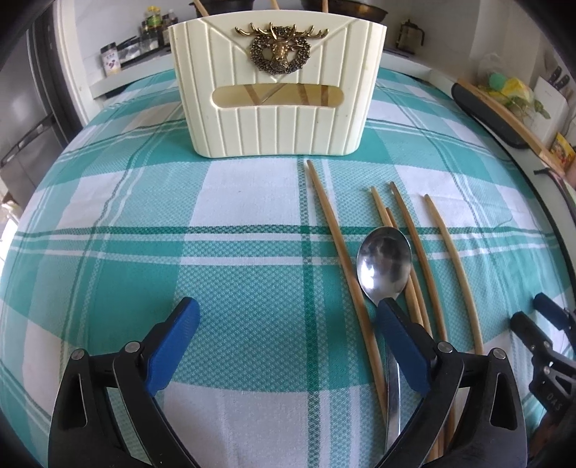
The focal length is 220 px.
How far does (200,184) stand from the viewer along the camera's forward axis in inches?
6.52

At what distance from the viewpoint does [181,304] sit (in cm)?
9.8

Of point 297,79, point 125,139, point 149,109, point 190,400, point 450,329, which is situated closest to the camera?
point 190,400

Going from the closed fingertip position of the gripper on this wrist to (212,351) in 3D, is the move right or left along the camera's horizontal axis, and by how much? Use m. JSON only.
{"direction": "left", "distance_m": 0.038}

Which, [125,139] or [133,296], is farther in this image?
[125,139]

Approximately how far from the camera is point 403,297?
11.8 cm

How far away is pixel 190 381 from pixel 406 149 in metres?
0.277

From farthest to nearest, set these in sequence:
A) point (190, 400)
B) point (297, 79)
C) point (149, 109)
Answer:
point (149, 109) > point (297, 79) > point (190, 400)

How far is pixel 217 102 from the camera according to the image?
13.8 centimetres

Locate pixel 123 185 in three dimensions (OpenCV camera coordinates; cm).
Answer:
(-15.5, -5.1, 16.6)

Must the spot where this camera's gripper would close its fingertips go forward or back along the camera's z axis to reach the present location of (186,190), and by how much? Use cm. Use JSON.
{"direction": "forward", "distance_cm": 3.2}

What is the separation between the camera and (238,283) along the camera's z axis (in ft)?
0.401

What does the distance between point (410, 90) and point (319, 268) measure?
492 millimetres

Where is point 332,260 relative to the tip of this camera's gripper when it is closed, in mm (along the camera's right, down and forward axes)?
(28, -22, 1)

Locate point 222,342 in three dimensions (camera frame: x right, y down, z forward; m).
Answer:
(-0.033, 0.054, 0.103)

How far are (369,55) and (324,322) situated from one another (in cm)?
17.5

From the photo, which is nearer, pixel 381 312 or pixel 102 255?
pixel 381 312

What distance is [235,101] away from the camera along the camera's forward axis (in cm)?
14.0

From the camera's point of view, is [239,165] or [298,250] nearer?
[298,250]

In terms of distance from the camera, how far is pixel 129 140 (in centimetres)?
21.2

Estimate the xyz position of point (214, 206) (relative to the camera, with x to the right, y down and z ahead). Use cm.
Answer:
(-5.1, -2.3, 15.2)

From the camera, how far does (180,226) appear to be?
0.467 feet

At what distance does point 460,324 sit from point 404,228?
8.2 centimetres

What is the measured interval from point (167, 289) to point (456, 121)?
1.674 feet

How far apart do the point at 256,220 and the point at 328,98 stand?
0.105 metres

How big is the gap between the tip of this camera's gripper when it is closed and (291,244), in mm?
32

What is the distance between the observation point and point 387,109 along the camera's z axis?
0.875 ft
